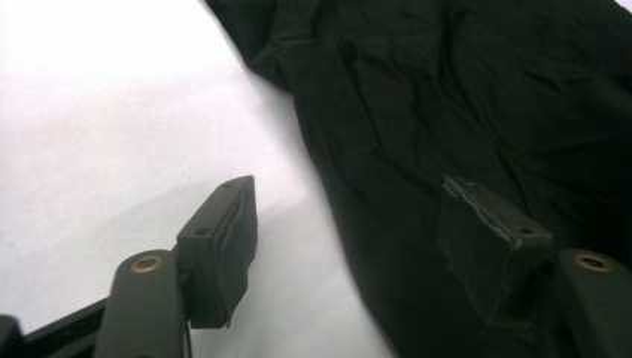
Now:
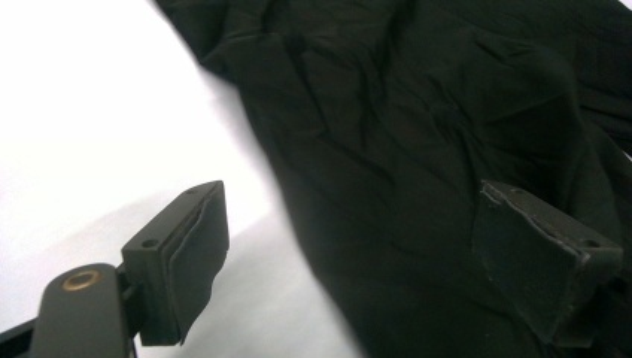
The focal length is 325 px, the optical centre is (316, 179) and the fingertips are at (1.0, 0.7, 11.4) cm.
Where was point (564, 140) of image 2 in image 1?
[628, 181]
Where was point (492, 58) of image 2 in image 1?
[544, 85]
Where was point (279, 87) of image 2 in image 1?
[334, 97]
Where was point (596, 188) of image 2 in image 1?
out of view
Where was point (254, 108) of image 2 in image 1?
[308, 119]
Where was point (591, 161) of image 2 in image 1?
out of view
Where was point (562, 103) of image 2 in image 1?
[628, 140]
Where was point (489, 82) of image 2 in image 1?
[540, 110]
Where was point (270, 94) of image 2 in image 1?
[325, 105]
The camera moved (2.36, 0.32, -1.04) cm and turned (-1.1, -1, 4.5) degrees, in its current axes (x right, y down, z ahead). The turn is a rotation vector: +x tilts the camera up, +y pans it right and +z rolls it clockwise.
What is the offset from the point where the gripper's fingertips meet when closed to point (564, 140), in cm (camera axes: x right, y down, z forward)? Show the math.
In image 1: (628, 181)
Lens distortion: small
Corrected for the turn = (628, 181) rotated by (1.1, 1, -4.5) degrees = (638, 150)
Parallax in x = 638 - 564 = 74 px
Pixels from centre = 638 - 316 = 322 px
Depth = (focal length * move right - pixels from centre * move ahead) / parallax = (325 * 2.36 - 322 * (-1.04)) / 74 = (767 - (-334.88)) / 74 = 1101.88 / 74 = 14.9 cm
Right of the camera = (x - centre x) * depth / focal length = (564 - 316) * 14.9 / 325 = 11.4 cm
Down from the camera = (y - centre y) * depth / focal length = (140 - 179) * 14.9 / 325 = -1.8 cm
Offset = (right, down, depth) - fingertips = (11.4, -1.8, 14.9) - (1.0, 0.7, 11.4) = (10.4, -2.5, 3.5) cm
Is that point where the fingertips would close? no
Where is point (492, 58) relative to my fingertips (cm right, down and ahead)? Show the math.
In image 1: (544, 85)
Lens distortion: small
Corrected for the turn = (544, 85) rotated by (1.1, 1, -4.5) degrees = (546, 59)
Parallax in x = 546 - 492 = 54 px
Pixels from centre = 546 - 316 = 230 px
Depth = (focal length * move right - pixels from centre * move ahead) / parallax = (325 * 2.36 - 230 * (-1.04)) / 54 = (767 - (-239.2)) / 54 = 1006.2 / 54 = 18.6 cm
Right of the camera: about 10.2 cm
Down from the camera: about -7.0 cm
Offset = (right, down, depth) - fingertips = (10.2, -7.0, 18.6) - (1.0, 0.7, 11.4) = (9.2, -7.7, 7.2) cm
Is that point where the fingertips would close? no
